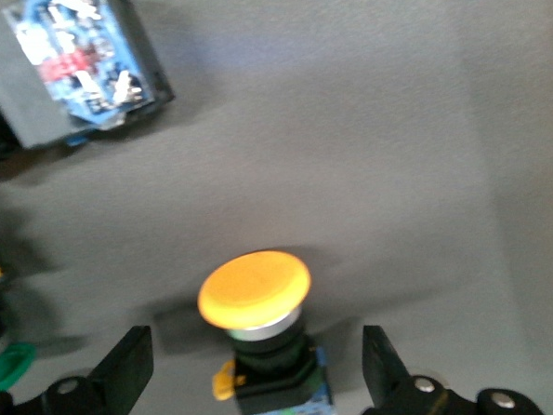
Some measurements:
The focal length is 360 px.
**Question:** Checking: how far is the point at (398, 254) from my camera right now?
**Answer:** 15.1 cm

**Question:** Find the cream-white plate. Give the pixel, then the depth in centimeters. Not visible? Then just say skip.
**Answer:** skip

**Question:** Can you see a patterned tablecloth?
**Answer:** nope

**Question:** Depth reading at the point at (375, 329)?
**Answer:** 14.2 cm

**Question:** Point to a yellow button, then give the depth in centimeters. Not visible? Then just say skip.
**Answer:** (252, 290), 12.3 cm

